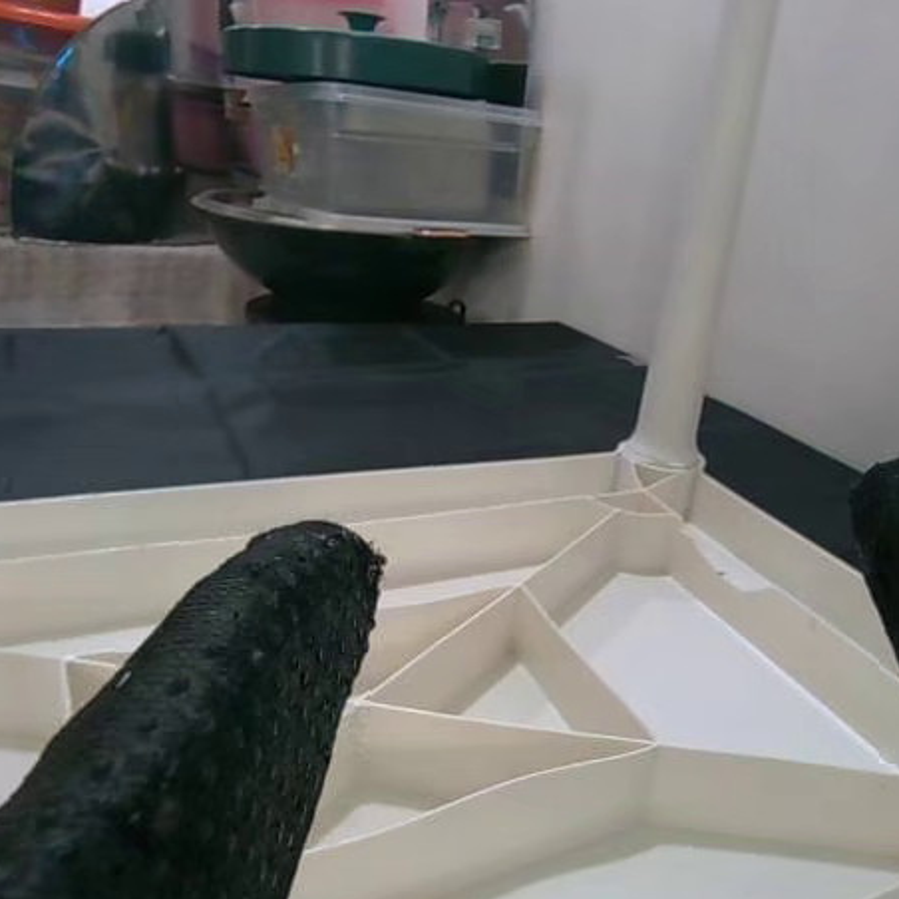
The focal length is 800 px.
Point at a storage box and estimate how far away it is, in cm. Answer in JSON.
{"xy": [355, 150], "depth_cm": 87.0}
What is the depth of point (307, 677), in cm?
7.8
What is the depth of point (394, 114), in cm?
87.3
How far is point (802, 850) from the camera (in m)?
0.263
